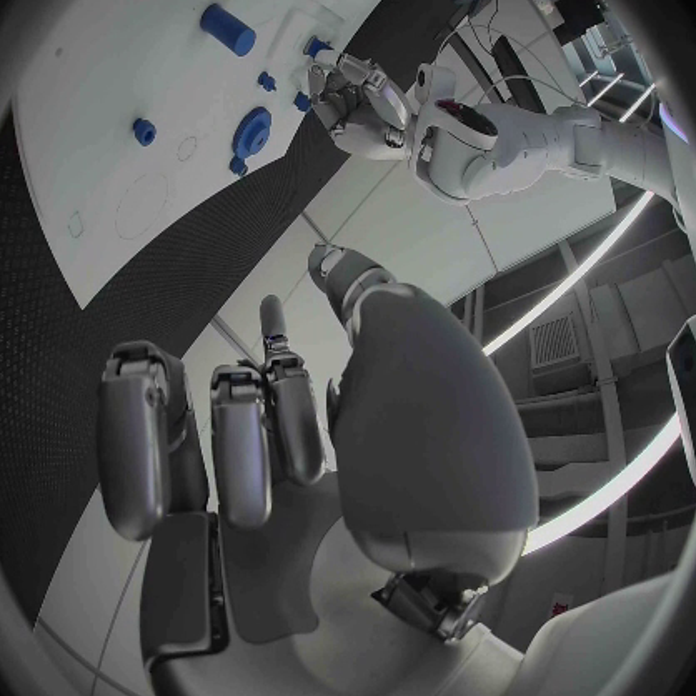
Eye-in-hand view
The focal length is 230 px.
What's the camera's distance to the spot at (x=180, y=164)? No need to be exact. Reply in plain English.

Seen from the camera, the spot at (x=180, y=164) lies at a depth of 0.16 m.

Where along the depth axis is the spot at (x=350, y=235), counting from the camera? No need to be exact. Reply in plain English.

In this image, the depth of the spot at (x=350, y=235) is roughly 1.50 m.

Distance between the spot at (x=205, y=278) and the spot at (x=488, y=232) please
No need to be exact. Reply in plain English.

A string stretched from the spot at (x=205, y=278) to the spot at (x=488, y=232) would measure 1.61 m.

Compared to the spot at (x=205, y=278), how much farther from the lens is the spot at (x=508, y=243)? No need to be exact. Reply in plain English.

Relative to the camera, the spot at (x=508, y=243) is deeper than the spot at (x=205, y=278) by 0.79 m.

From where the camera stands, is the spot at (x=178, y=210) or the spot at (x=488, y=232) closer? Reply in plain English.

Between the spot at (x=178, y=210) and the spot at (x=488, y=232), the one closer to the camera is the spot at (x=178, y=210).

How far into the scene is the spot at (x=258, y=102), counting from the camera? No need to be exact. Reply in plain English.

The spot at (x=258, y=102) appears at a camera distance of 0.19 m.

